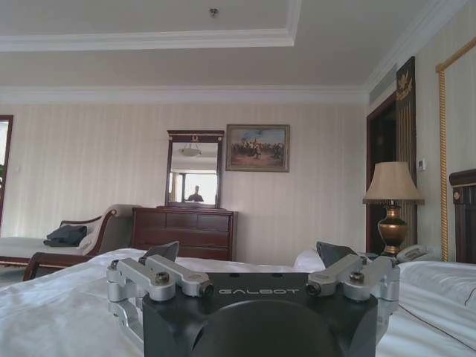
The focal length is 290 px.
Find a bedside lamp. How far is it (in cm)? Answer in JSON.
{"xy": [392, 185], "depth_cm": 217.4}
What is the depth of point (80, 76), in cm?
365.7
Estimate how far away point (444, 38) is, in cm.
204.0
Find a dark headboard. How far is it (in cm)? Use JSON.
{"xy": [463, 180], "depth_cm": 168.4}
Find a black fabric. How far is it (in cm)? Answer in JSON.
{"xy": [68, 236], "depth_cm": 328.0}
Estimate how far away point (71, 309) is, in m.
0.813
